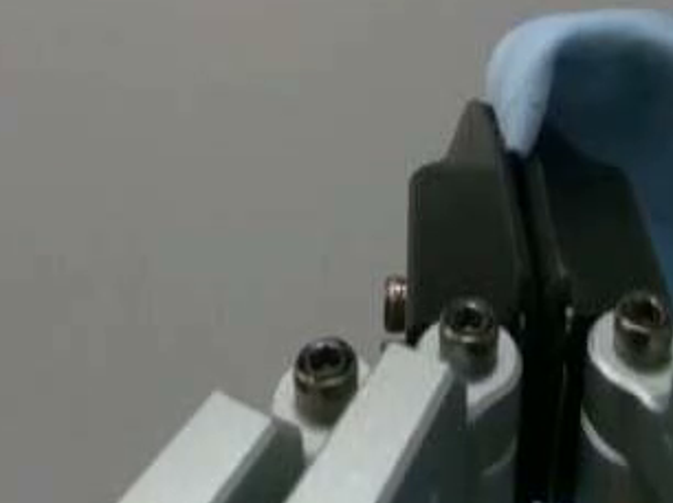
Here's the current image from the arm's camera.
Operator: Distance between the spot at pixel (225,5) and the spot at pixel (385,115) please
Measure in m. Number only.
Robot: 0.197
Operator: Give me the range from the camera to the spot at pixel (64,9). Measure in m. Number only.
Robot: 0.814
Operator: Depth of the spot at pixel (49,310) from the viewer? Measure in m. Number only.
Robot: 0.835
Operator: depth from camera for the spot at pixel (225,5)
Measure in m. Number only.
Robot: 0.773
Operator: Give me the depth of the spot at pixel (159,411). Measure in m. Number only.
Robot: 0.808
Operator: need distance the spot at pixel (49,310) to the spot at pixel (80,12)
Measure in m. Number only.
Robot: 0.248
